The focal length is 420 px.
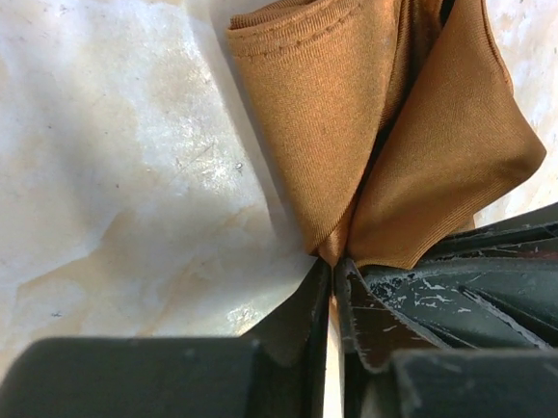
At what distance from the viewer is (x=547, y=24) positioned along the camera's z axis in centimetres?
18.5

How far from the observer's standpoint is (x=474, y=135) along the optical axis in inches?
4.66

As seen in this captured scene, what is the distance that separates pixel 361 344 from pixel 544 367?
4.6 centimetres

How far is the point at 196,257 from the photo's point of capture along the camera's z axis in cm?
12.2

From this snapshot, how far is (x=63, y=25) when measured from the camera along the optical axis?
0.287ft

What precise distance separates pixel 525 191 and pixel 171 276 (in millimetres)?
208

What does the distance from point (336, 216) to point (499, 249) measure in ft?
0.174

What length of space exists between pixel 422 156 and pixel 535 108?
12.6cm

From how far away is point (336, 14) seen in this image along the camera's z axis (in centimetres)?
10.0

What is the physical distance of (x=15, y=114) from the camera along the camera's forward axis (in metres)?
0.088

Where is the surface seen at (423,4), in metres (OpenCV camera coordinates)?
(0.043, -0.062, 0.121)

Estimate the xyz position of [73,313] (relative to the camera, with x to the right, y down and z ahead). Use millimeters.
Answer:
(-50, 26, 108)

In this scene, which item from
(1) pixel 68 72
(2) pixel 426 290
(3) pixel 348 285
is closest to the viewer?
(1) pixel 68 72

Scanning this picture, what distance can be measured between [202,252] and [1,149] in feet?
0.173

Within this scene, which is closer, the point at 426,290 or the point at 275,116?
the point at 275,116

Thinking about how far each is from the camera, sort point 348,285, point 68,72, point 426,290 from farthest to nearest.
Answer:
point 426,290
point 348,285
point 68,72

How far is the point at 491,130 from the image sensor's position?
0.117 meters

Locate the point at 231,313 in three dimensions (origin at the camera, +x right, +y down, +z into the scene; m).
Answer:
(-0.015, 0.033, 0.136)

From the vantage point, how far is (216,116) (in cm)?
11.1

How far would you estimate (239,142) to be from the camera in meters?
0.117

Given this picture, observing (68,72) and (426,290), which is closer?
(68,72)
